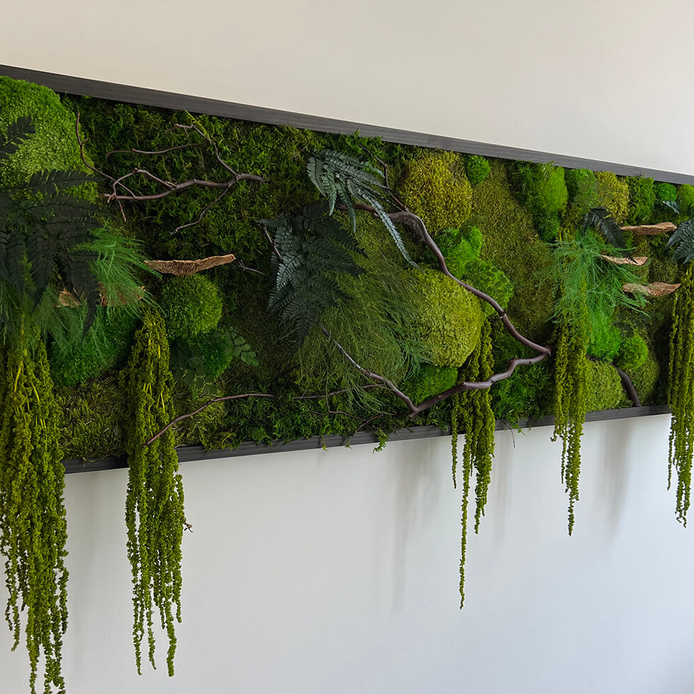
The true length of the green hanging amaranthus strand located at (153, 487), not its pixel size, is 0.60 m.
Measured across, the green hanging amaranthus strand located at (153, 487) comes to 0.09 m.
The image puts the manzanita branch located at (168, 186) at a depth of 1.36 m.
